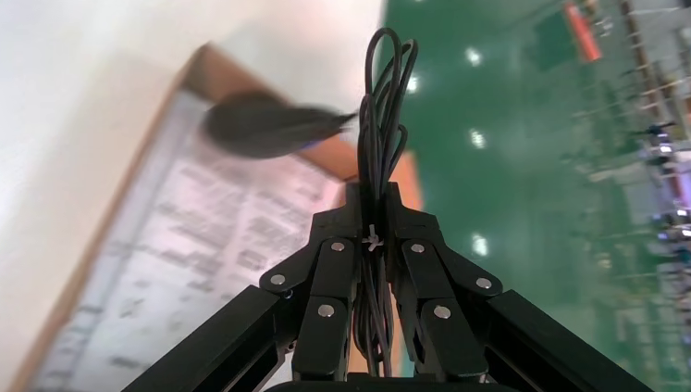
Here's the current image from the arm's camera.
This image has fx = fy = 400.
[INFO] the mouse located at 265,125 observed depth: 11 in
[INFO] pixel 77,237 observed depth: 10 in
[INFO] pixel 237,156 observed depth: 12 in
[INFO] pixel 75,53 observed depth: 10 in
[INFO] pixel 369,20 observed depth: 19 in
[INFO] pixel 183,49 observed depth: 12 in
